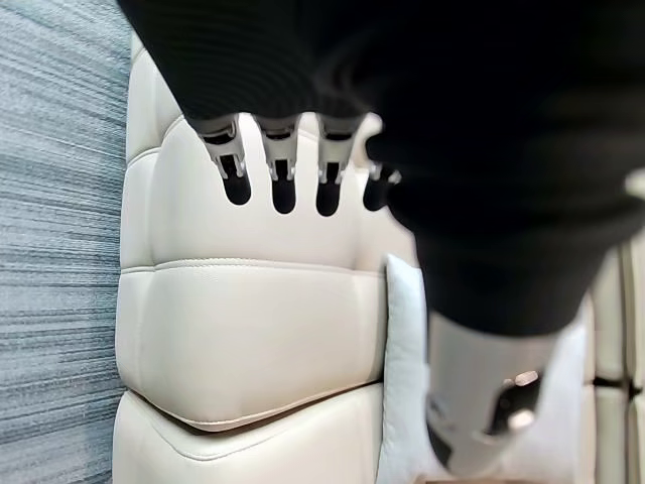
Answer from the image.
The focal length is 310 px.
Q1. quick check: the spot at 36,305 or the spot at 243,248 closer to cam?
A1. The spot at 243,248

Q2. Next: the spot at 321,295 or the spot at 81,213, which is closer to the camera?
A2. The spot at 321,295

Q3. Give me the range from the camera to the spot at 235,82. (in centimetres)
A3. ~7.3 cm

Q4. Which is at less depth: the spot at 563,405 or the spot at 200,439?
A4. The spot at 200,439

